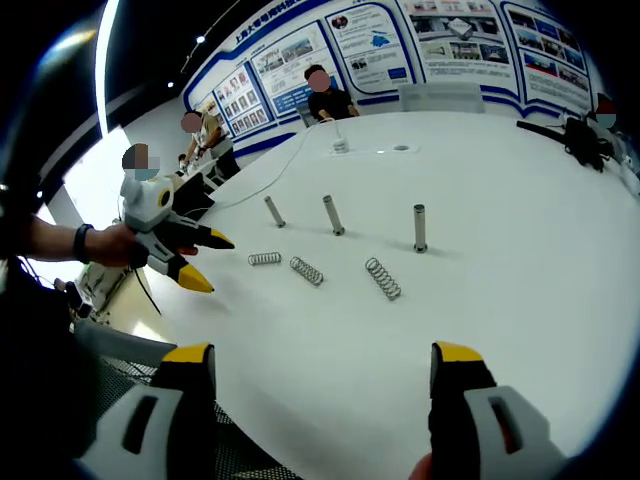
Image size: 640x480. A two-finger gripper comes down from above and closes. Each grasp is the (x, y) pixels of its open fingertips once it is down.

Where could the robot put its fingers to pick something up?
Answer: [[296, 282], [317, 262]]

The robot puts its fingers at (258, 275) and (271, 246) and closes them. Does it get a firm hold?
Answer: Yes

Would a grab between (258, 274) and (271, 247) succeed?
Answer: Yes

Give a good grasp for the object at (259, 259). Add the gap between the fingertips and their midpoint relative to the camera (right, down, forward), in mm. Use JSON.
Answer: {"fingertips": [[244, 262], [289, 257]], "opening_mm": 83, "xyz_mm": [-87, 18, 303]}

